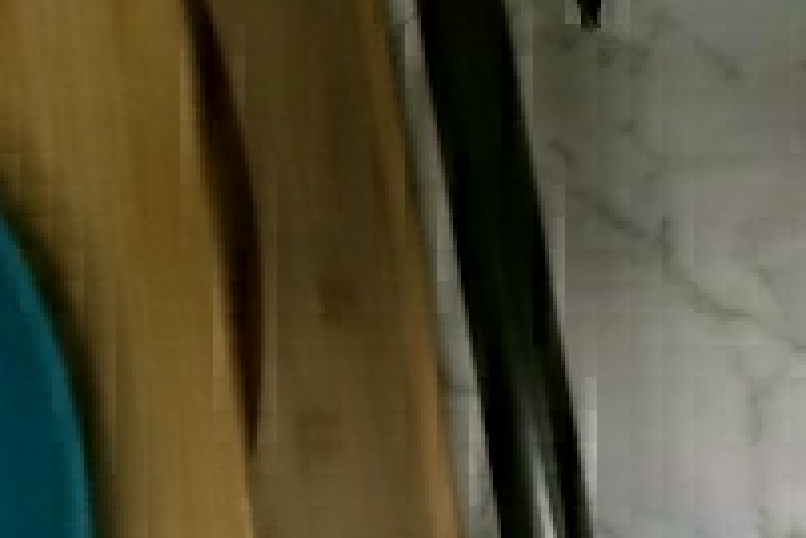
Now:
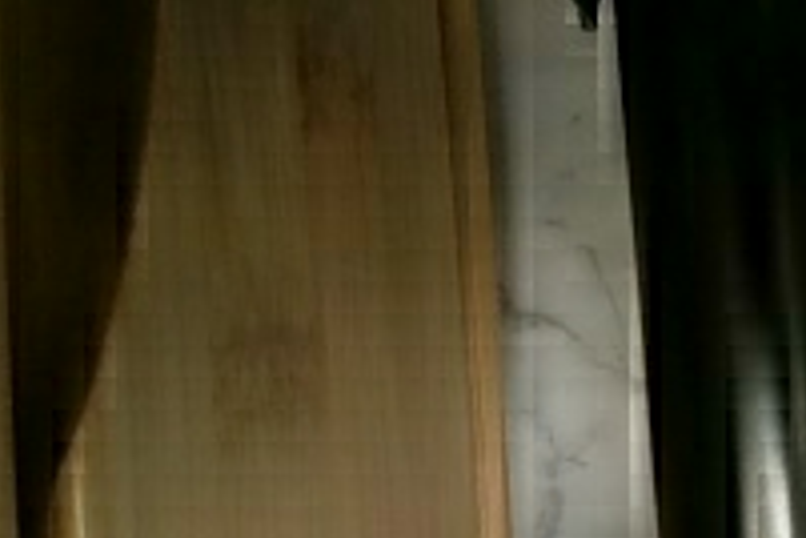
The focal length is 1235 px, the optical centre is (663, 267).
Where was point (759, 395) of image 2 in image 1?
[534, 419]
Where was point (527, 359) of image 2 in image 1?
[462, 419]
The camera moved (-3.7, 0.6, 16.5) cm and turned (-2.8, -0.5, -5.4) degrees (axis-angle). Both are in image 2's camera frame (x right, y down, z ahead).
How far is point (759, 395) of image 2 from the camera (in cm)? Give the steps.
Match in image 1: (534, 419)
Lens distortion: small
Without the rotation = (534, 419) rotated by (2.8, 0.5, 5.4) degrees = (535, 346)
Shift in x = 535 - 759 = -224 px
Pixels from centre = 535 - 663 = -128 px
Depth = (focal length * move right - pixels from centre * move ahead) / shift = (1235 * (-3.7) - (-128) * 16.5) / (-224) = (-4569.5 - (-2112)) / (-224) = -2457.5 / (-224) = 11.0 cm
